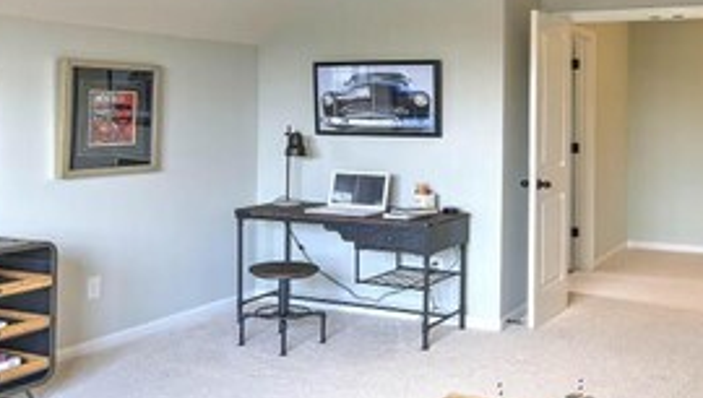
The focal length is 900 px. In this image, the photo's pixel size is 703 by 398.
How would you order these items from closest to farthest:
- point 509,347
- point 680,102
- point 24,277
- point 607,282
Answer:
point 24,277, point 509,347, point 607,282, point 680,102

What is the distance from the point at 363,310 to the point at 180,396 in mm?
1836

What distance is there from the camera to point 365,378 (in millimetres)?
4479

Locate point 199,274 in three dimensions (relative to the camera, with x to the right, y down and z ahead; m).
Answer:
(-0.94, 0.45, 5.71)

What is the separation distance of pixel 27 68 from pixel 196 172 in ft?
4.59

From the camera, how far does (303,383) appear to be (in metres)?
4.39

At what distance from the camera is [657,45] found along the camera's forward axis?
8.28 m

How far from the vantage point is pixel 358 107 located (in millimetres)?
5706

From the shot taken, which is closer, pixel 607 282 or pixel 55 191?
pixel 55 191

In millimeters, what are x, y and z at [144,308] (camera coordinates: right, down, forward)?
(-1175, 610, 5283)

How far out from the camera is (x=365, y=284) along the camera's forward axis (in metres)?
5.79

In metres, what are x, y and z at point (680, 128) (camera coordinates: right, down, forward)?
(3.05, -0.65, 8.24)

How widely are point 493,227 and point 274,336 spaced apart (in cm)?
142

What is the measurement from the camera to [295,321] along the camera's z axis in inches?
221

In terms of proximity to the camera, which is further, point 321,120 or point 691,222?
point 691,222

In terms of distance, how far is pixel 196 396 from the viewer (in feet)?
13.8

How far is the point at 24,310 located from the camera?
4113 millimetres

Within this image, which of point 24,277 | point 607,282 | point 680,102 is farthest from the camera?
point 680,102

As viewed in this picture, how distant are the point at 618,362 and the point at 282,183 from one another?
8.12 ft

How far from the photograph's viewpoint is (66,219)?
474cm

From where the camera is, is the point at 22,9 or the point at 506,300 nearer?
the point at 22,9

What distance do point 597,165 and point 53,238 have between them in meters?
4.69

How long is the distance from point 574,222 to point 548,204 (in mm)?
1806
